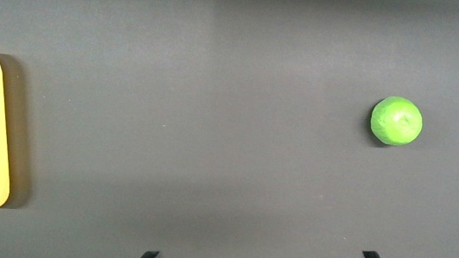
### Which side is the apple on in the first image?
right

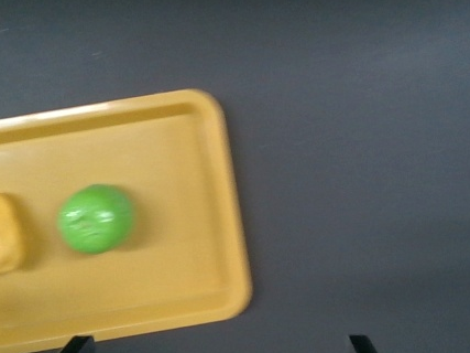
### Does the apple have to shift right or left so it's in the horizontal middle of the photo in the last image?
right

